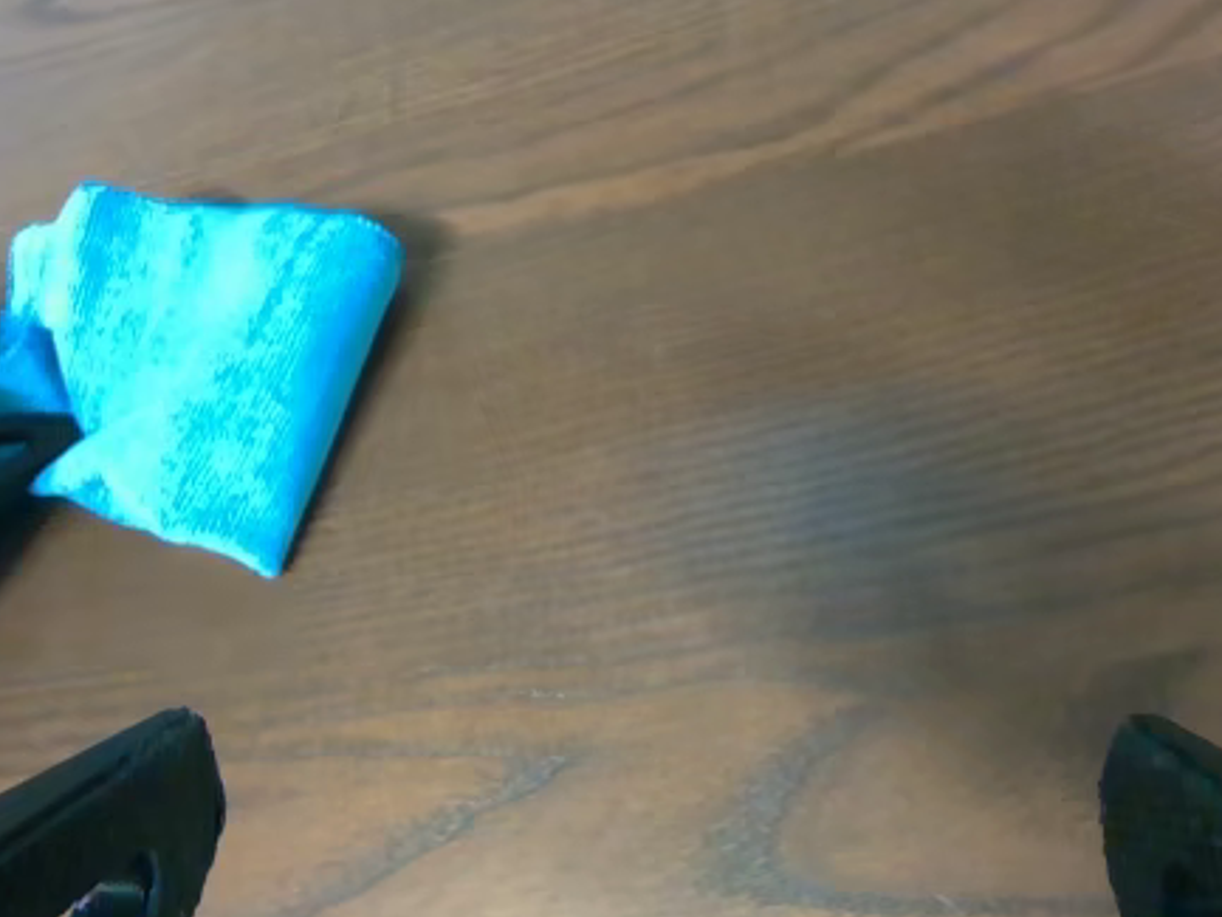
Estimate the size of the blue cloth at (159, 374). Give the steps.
Physical span ~ 11.5 cm
Edge pixels: (102, 515), (228, 207)
Span in the image = sqrt((228 - 102)**2 + (515 - 207)**2) = 333 px
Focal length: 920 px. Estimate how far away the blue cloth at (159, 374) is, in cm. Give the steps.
Distance = focal length * physical span / span in the image = 920 * 11.5 / 333 = 31.8 cm
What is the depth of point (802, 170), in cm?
30.9
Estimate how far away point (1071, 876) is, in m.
0.21
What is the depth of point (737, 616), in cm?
25.2
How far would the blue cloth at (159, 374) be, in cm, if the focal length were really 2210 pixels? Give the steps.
Distance = focal length * physical span / span in the image = 2210 * 11.5 / 333 = 76.3 cm
